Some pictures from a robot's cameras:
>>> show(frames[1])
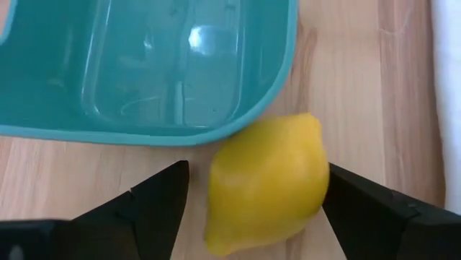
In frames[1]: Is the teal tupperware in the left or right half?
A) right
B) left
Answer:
B
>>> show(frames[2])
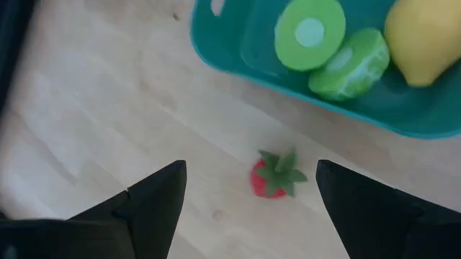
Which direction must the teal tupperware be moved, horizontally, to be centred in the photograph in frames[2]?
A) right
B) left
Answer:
B
